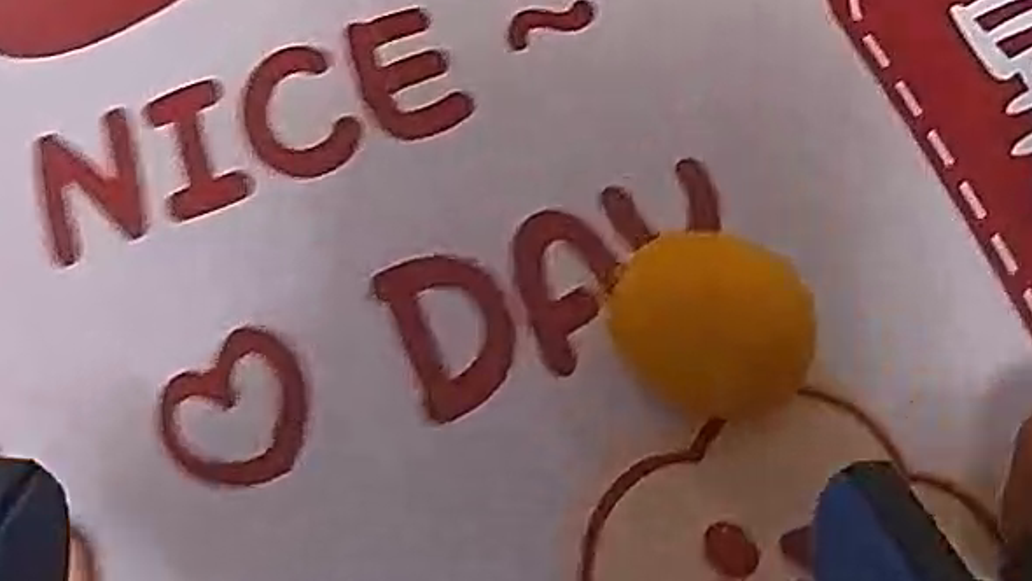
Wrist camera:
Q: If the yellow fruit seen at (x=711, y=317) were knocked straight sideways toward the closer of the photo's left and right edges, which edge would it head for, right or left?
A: right
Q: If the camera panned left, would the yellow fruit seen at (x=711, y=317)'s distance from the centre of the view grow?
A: yes
